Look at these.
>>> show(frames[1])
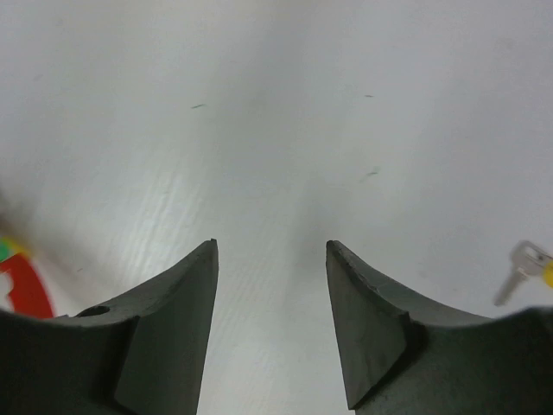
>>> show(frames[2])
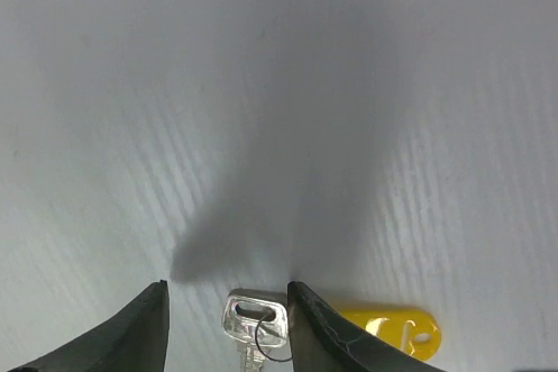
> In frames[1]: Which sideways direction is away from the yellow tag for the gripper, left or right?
left
